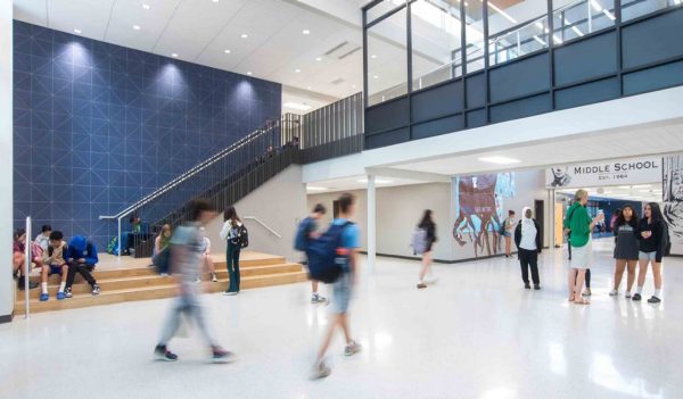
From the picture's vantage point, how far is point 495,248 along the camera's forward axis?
508 inches

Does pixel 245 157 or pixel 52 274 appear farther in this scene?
pixel 245 157

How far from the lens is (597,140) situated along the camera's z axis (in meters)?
6.04

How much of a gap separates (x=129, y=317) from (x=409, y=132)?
603 cm

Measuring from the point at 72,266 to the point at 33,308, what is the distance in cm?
74

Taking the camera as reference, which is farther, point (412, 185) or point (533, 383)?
point (412, 185)

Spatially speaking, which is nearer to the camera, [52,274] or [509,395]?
[509,395]

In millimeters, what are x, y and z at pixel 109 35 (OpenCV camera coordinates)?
(-6095, -4313, 10062)

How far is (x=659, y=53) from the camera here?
16.0 feet

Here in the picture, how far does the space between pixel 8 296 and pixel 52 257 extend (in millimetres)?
990

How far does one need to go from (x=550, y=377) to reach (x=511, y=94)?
15.2 ft

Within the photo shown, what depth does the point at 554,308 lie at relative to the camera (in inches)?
221

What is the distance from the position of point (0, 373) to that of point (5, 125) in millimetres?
3284

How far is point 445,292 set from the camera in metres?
6.85

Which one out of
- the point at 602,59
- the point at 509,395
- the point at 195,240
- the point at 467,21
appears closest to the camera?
the point at 509,395

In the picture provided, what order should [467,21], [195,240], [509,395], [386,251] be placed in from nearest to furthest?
1. [509,395]
2. [195,240]
3. [467,21]
4. [386,251]

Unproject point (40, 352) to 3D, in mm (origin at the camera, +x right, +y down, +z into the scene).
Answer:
(-3083, 1573, 3916)

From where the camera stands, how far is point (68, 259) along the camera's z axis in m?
6.00

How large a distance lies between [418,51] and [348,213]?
9.02 metres

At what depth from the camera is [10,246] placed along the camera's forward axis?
500 centimetres

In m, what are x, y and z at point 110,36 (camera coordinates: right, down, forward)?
(-6.10, -4.31, 10.12)

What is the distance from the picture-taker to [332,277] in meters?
3.18

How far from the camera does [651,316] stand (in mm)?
5137
